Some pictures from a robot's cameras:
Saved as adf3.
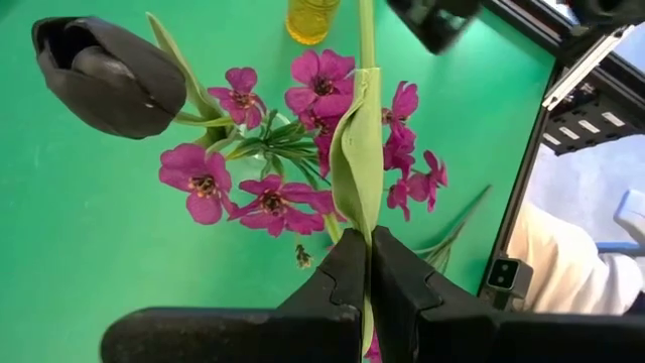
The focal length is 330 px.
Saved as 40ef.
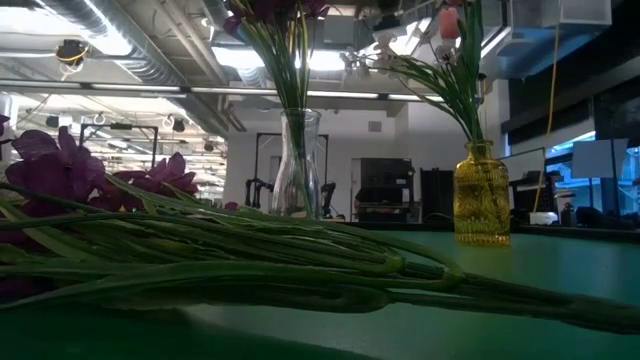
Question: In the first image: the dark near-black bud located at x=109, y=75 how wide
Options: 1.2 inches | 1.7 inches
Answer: 1.2 inches

